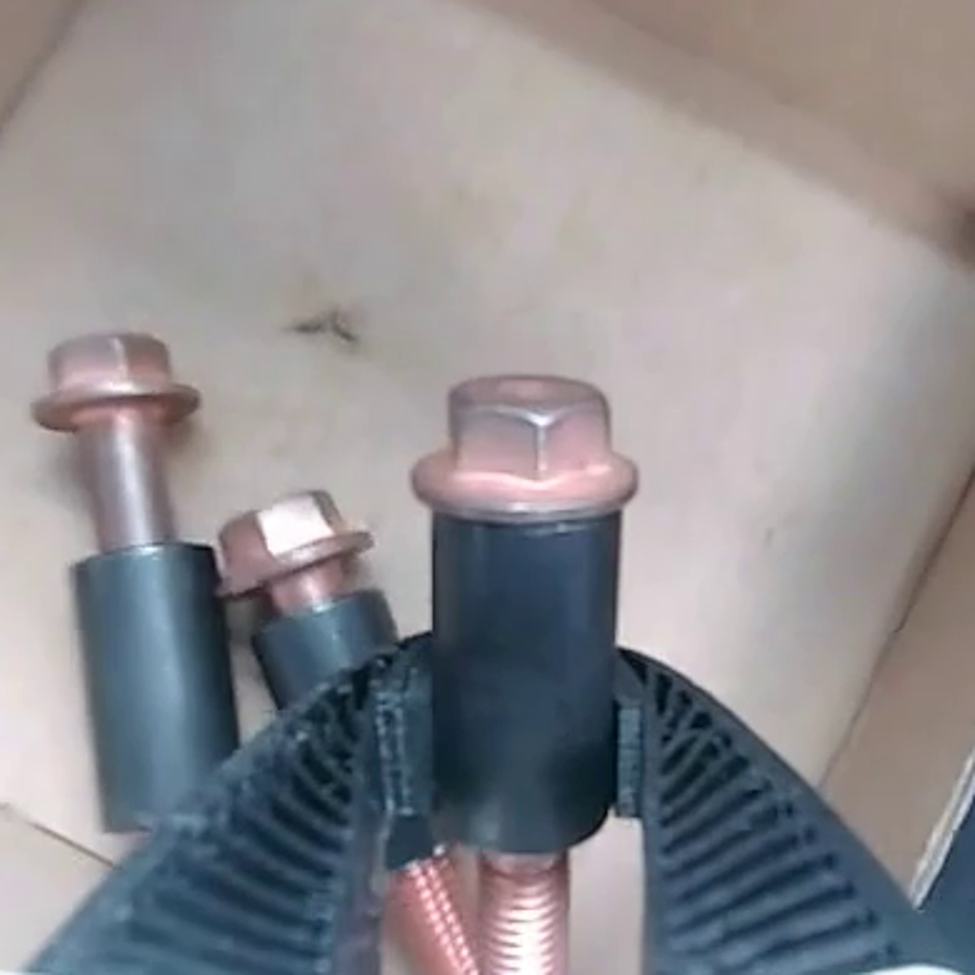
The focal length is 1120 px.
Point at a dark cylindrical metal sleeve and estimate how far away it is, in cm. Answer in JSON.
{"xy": [156, 646], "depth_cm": 14.9}
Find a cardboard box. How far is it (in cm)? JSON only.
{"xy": [871, 208], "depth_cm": 17.2}
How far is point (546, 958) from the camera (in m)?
0.123
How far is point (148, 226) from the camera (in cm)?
16.7
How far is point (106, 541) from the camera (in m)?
0.155
